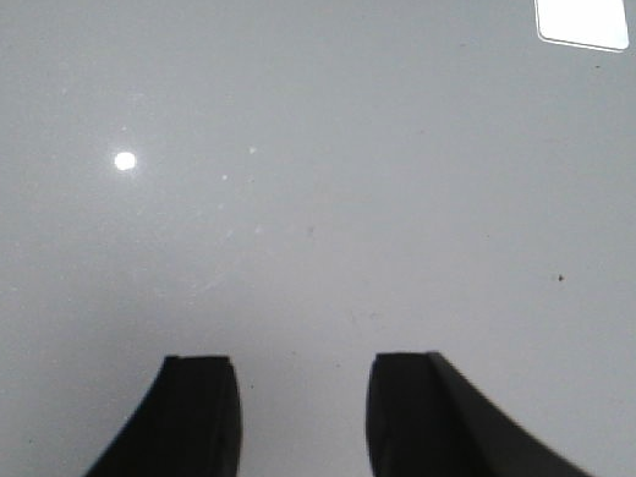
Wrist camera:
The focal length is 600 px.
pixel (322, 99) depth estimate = 15.8 inches.
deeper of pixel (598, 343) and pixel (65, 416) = Pixel (598, 343).
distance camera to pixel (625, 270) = 14.8 inches.
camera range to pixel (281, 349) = 12.9 inches.
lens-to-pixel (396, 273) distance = 14.0 inches.
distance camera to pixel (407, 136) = 15.7 inches.
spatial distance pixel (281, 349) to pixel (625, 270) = 8.4 inches.
